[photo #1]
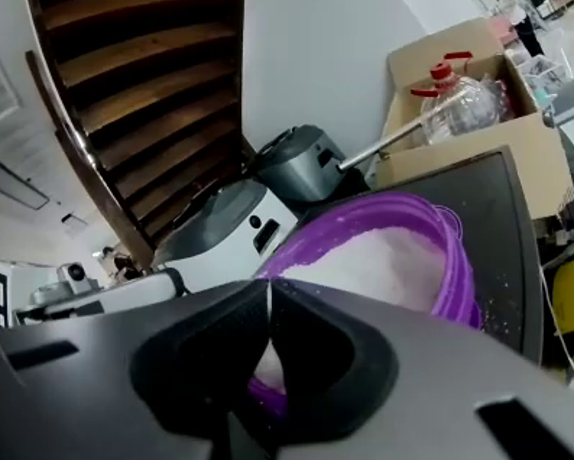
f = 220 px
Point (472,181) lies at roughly 31.9 centimeters from the camera.
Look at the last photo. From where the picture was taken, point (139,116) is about 102.9 centimeters away.
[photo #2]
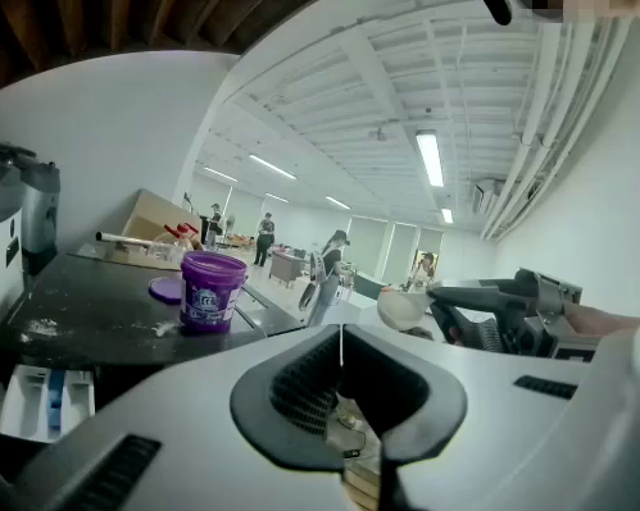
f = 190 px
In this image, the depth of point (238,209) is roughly 531.2 centimeters.
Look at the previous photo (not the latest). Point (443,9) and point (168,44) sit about 154.2 centimeters from each other.
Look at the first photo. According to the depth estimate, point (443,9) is 63.5 centimeters from the camera.
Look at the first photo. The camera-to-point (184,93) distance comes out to 116.0 centimeters.
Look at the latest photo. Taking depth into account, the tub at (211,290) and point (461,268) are 498.7 centimeters apart.
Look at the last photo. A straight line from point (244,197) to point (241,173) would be 77.5 centimeters long.
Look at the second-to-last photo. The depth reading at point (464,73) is 42.7 centimeters.
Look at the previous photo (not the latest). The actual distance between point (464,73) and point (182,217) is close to 110.3 centimeters.
